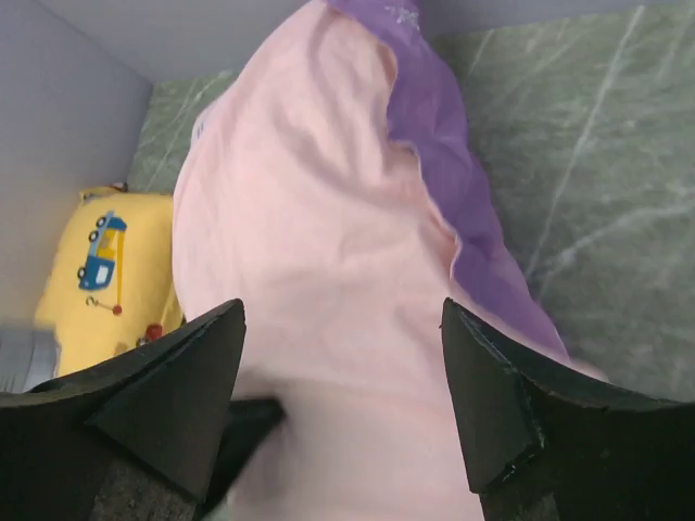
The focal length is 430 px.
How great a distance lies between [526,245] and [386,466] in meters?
0.269

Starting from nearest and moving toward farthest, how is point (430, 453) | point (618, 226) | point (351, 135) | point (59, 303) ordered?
1. point (430, 453)
2. point (351, 135)
3. point (618, 226)
4. point (59, 303)

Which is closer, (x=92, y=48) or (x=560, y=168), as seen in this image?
(x=560, y=168)

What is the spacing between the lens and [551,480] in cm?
6.7

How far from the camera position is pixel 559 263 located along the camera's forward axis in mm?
416

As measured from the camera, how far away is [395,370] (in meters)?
0.263

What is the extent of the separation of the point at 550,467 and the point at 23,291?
815 mm

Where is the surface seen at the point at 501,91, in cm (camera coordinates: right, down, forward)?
(16.5, -19.0, 48.3)

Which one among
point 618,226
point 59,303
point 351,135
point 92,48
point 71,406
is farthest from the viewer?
point 92,48

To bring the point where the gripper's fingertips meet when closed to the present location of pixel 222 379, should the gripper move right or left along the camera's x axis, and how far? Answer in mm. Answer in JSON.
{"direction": "left", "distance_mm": 34}

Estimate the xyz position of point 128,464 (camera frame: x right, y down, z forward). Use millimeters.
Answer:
(-40, 36, 75)

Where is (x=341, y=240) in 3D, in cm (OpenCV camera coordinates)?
(-1.0, -1.2, 29.8)

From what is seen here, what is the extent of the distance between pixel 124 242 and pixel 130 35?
0.351 m

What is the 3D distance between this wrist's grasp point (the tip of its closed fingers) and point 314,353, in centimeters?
14.7

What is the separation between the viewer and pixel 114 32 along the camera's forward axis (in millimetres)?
680

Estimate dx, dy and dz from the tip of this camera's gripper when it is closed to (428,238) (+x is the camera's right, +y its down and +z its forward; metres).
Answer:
(0.052, -0.031, 0.126)

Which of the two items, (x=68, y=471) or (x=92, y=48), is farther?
(x=92, y=48)

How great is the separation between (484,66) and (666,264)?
0.952 feet

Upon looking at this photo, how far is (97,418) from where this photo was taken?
66 millimetres

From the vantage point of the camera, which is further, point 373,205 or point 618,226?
point 618,226

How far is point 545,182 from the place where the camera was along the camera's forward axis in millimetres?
439

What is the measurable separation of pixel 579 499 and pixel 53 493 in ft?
0.249

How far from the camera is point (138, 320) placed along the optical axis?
0.581m

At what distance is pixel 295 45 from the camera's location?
1.205ft

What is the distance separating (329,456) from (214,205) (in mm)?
218

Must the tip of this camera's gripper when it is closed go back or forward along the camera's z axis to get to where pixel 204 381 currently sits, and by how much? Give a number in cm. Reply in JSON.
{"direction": "back", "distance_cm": 3.9}

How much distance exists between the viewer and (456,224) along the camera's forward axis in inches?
11.24
